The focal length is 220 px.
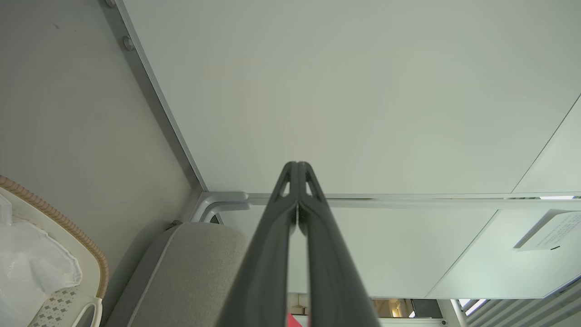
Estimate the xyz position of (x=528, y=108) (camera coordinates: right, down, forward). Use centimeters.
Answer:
(68.4, -18.2, 59.8)

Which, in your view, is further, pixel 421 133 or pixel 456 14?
pixel 421 133

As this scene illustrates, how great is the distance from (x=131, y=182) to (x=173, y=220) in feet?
0.767

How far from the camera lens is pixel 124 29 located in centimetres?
54.0

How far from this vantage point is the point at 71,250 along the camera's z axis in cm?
34.9

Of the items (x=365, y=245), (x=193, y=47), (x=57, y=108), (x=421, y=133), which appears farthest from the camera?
(x=365, y=245)

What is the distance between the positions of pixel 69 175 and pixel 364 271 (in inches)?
49.13

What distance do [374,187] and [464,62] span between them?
0.451 metres

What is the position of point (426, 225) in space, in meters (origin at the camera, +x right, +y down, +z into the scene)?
(0.570, 0.224, 0.915)

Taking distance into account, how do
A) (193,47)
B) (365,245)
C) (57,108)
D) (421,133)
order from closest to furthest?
1. (57,108)
2. (193,47)
3. (421,133)
4. (365,245)

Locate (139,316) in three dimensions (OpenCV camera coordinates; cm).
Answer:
(-36.9, 35.3, 51.6)

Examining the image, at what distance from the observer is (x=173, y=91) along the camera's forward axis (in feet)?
2.072

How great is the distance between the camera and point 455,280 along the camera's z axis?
3.742ft

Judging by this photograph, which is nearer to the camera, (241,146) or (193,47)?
(193,47)

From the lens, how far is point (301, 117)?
0.661 m

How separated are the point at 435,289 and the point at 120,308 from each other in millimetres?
1469

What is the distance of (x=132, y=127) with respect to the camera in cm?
65.0

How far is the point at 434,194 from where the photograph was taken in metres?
0.815

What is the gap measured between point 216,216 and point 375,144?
0.697 m

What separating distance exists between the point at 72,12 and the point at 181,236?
63.3 centimetres

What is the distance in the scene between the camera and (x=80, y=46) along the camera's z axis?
49.4 centimetres

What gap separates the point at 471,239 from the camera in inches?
37.62

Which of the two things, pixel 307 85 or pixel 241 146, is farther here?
pixel 241 146
